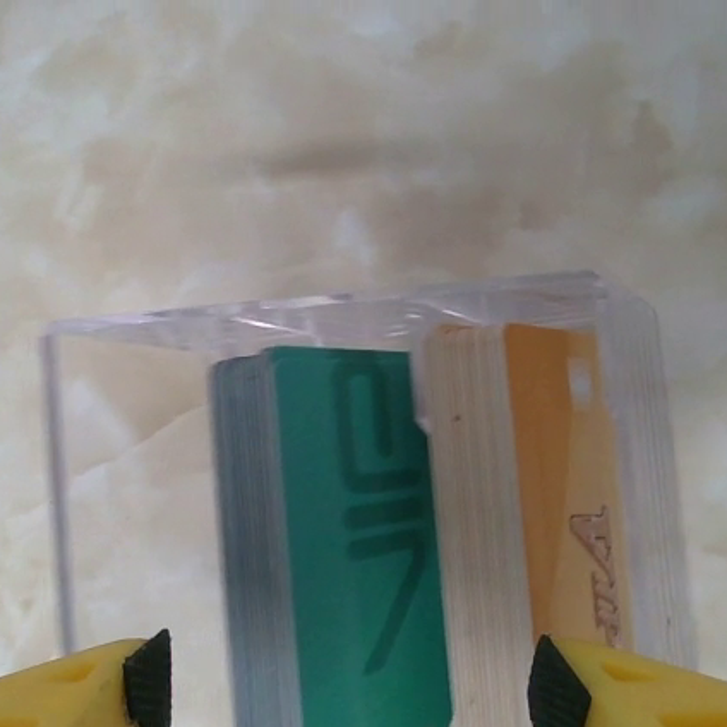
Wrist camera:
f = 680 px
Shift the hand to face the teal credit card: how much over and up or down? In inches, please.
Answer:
Right by 0.0 in; up by 0.6 in
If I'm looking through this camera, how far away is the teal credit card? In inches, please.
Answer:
4.8 in
